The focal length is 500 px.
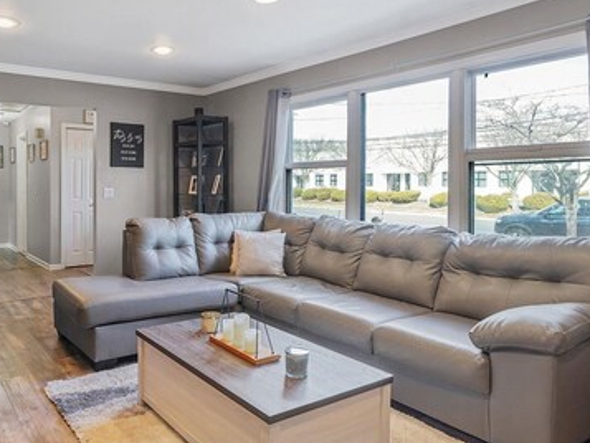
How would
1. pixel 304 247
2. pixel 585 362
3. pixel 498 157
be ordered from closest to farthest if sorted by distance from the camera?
1. pixel 585 362
2. pixel 498 157
3. pixel 304 247

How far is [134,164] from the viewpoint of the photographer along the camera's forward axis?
5390 millimetres

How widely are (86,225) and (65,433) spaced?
5.17m

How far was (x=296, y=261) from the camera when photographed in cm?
415

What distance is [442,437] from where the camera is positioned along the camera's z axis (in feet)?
8.29

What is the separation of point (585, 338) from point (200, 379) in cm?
165

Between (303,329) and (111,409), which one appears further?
(303,329)

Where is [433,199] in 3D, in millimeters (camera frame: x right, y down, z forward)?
(985, -171, 3905)

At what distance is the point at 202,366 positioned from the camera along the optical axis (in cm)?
211

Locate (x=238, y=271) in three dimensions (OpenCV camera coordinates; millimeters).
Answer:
(-468, 400, 4030)

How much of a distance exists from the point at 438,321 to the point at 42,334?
2.89 m

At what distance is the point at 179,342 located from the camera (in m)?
2.40

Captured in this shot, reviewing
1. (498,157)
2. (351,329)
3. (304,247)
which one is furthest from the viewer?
(304,247)

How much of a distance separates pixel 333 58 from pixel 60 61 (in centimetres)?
250

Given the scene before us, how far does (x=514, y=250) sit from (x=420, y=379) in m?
0.92

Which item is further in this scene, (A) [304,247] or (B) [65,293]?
(A) [304,247]

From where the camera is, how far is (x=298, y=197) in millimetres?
5015

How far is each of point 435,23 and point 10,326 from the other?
403 centimetres

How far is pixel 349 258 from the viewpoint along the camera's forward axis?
3.77 metres

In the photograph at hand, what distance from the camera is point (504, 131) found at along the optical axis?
349cm

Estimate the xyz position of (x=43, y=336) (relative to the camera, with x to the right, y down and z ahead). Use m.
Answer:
(-1.96, 0.90, 3.70)

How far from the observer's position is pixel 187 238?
4.01 metres

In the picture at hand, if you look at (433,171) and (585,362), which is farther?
(433,171)
